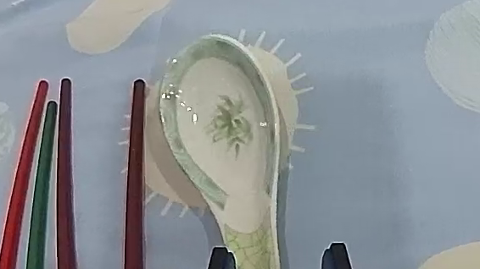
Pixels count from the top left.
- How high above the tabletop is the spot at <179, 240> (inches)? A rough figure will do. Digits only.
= 0
